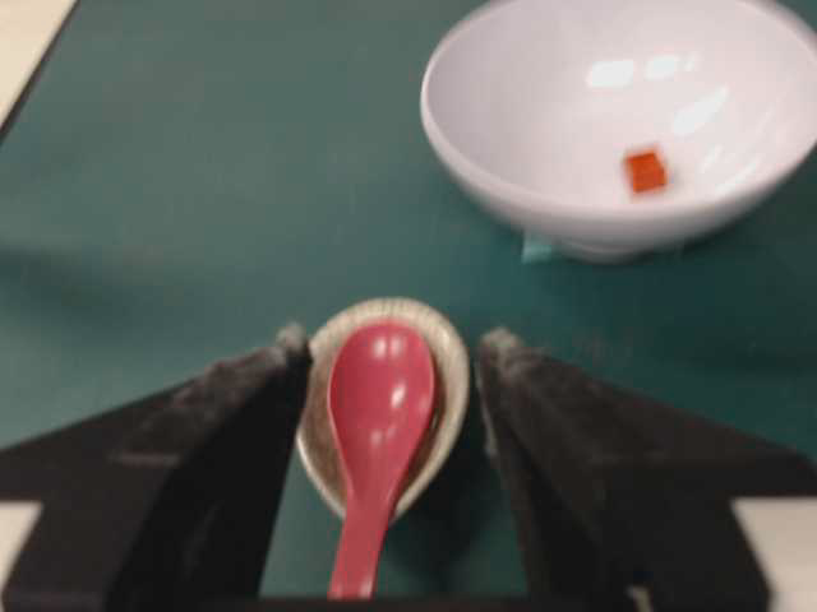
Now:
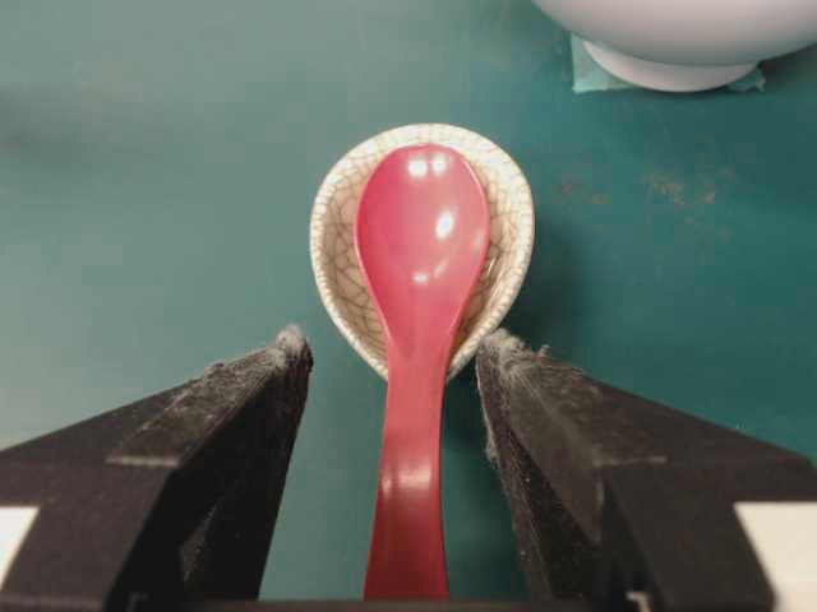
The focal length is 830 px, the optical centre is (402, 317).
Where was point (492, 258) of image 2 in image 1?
[435, 415]
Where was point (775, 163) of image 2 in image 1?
[684, 327]
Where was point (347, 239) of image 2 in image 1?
[323, 396]
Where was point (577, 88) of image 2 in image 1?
[525, 260]
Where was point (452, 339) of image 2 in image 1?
[397, 488]
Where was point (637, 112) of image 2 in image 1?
[573, 280]
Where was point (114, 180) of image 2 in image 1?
[143, 338]
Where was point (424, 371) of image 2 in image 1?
[371, 517]
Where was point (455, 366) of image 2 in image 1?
[398, 510]
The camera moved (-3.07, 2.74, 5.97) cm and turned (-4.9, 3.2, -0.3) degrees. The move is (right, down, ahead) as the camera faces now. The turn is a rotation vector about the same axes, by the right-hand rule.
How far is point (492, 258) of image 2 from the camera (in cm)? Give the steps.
In image 1: (435, 415)
Lens distortion: small
With the camera's turn undone = (435, 415) rotated by (4.9, -3.2, 0.3) degrees = (388, 344)
Shift in x = 388 - 492 = -104 px
Pixels from centre = 388 - 402 = -14 px
Depth = (focal length × move right - pixels from centre × move ahead) / shift = (830 × (-3.07) - (-14) × 5.97) / (-104) = (-2548.1 - (-83.58)) / (-104) = -2464.52 / (-104) = 23.7 cm
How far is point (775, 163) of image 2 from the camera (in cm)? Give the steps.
In image 1: (684, 327)
Lens distortion: small
With the camera's turn undone = (684, 327) rotated by (4.9, -3.2, 0.3) degrees = (634, 258)
Shift in x = 634 - 775 = -141 px
Pixels from centre = 634 - 402 = 232 px
Depth = (focal length × move right - pixels from centre × move ahead) / shift = (830 × (-3.07) - 232 × 5.97) / (-141) = (-2548.1 - 1385.04) / (-141) = -3933.14 / (-141) = 27.9 cm
